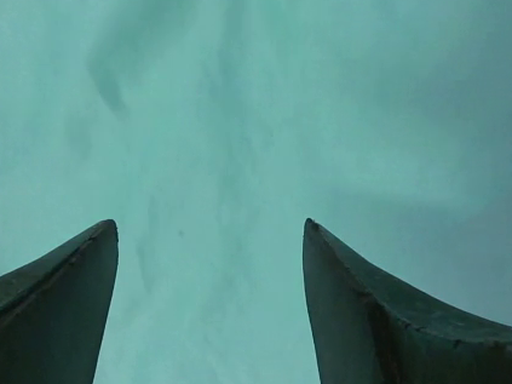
> Tell me whether the teal cloth @ (364, 59) sits left of the fingers.
No.
> if the hand moves 30 cm straight ahead, does it still fall short of the teal cloth @ (364, 59)
No.
